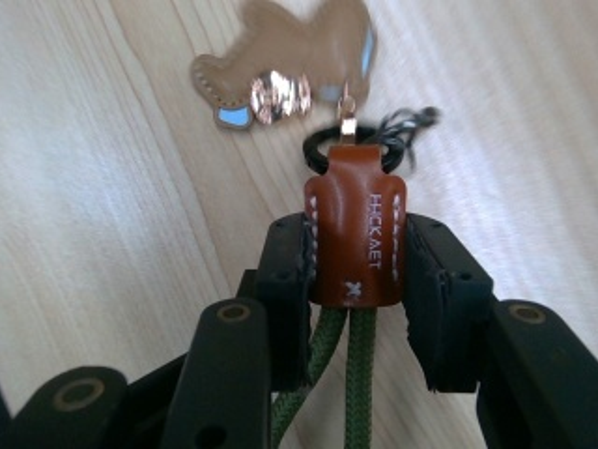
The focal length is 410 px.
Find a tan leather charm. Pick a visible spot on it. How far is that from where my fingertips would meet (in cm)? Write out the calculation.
Where the fingertips would meet: at (352, 247), depth ≈ 11.2 cm
Tan leather charm: at (355, 197), depth ≈ 8.8 cm
Forward = object depth - fingertip depth = 8.8 - 11.2 = -2.4 cm
Right of the fingertips ≈ -0.1 cm
Down from the fingertips ≈ -1.2 cm
Straight-line distance = sqrt(forward^2 + right^2 + down^2) = sqrt((-2.4)^2 + (-0.1)^2 + (-1.2)^2) = 2.7 cm
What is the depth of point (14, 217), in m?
0.135
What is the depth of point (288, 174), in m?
0.128
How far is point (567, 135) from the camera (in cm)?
12.3
